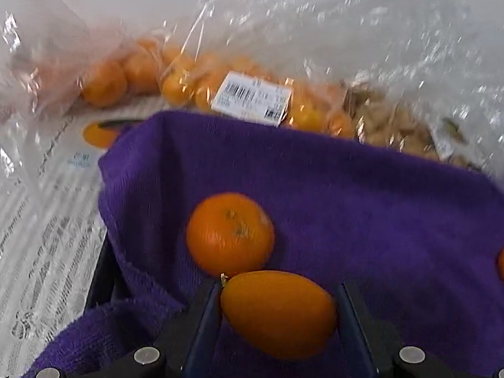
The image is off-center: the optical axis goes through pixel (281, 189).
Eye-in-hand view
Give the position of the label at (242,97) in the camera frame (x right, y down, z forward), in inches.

-1.1, -3.3, 10.3

